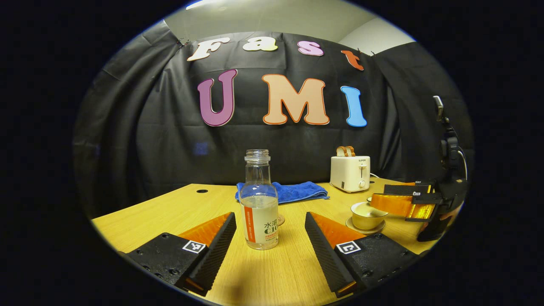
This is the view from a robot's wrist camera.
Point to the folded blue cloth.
(297, 191)
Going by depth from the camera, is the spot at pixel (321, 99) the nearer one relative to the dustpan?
I can't see the dustpan here.
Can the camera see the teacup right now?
Yes.
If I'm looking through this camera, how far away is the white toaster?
Maybe 0.461 m.
